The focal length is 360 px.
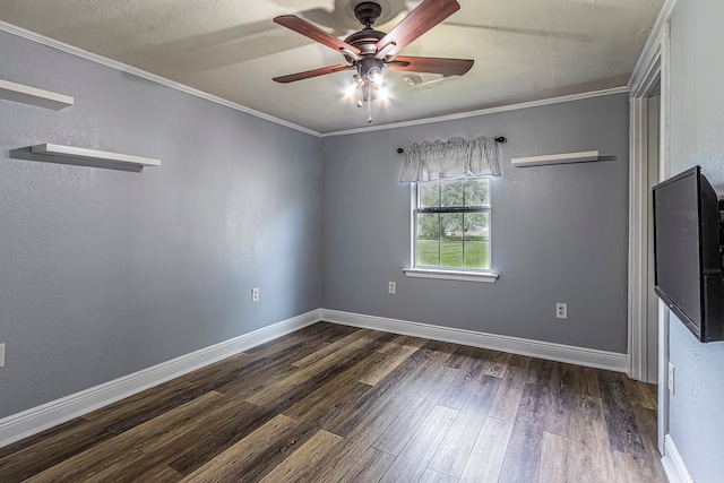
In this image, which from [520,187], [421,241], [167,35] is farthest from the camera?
[421,241]

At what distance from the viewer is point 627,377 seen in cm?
284

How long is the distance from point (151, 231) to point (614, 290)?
3.74 meters

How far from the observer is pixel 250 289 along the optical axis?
3568 millimetres

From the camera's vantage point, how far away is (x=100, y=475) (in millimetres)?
1772

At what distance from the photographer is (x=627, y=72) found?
8.64ft

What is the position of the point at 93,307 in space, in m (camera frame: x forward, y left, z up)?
(2.41, 1.80, -0.44)

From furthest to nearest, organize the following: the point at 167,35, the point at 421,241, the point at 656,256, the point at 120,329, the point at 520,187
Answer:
the point at 421,241 > the point at 520,187 > the point at 120,329 > the point at 167,35 > the point at 656,256

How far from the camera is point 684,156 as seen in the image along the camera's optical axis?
164 centimetres

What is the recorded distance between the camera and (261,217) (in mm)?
3682

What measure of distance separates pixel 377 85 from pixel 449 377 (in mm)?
2226

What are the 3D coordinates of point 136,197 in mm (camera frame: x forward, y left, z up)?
(2643, 1655, 323)

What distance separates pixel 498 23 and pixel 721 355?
1838mm

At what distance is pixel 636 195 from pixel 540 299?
1131mm

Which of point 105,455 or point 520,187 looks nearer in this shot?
point 105,455

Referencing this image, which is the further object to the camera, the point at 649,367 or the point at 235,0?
the point at 649,367

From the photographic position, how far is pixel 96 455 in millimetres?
1929

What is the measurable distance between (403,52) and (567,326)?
264 cm

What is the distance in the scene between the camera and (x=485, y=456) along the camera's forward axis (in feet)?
6.30

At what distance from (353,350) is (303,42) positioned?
2612mm

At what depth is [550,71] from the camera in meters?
2.63

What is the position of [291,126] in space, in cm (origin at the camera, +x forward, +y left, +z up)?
(399, 78, 128)

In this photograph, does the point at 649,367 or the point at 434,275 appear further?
the point at 434,275
